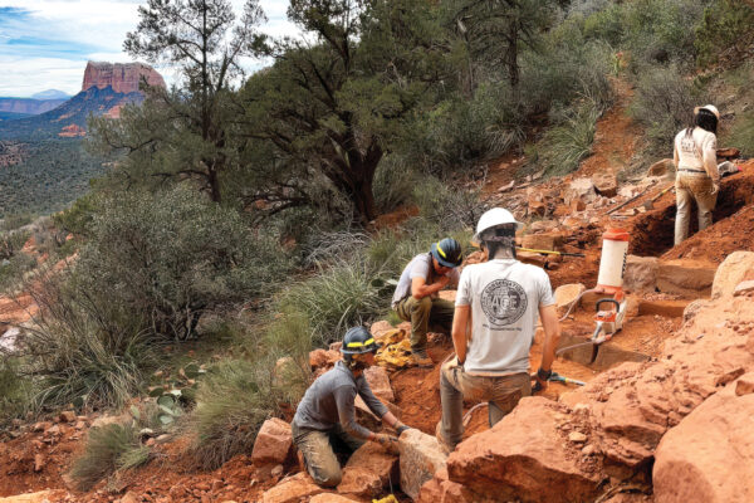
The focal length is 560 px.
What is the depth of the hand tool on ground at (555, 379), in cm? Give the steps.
Opposite edges: (532, 388), (584, 382)
Real size ~ 35.0 cm
Apparent size = sqrt((584 - 532)**2 + (388 - 382)**2) = 52 px
Depth = focal length * real size / apparent size = 560 * 35.0 / 52 = 376.9 cm
